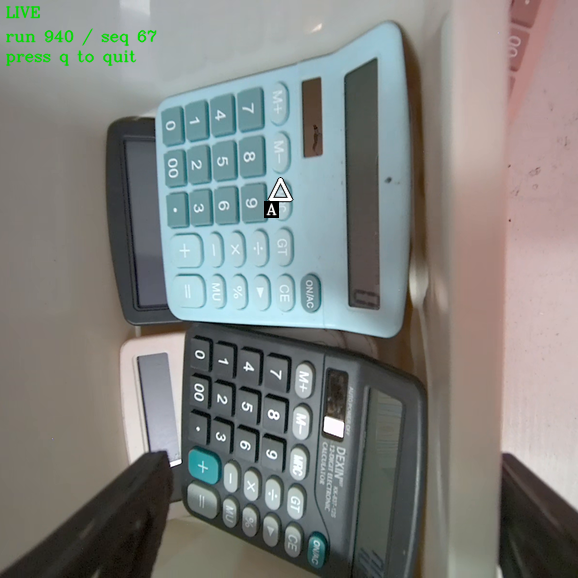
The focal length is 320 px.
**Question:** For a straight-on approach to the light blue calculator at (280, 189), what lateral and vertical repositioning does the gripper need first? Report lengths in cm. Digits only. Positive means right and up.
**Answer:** [-2.6, 5.8]

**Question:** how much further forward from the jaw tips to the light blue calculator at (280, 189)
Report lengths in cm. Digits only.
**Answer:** 9.7

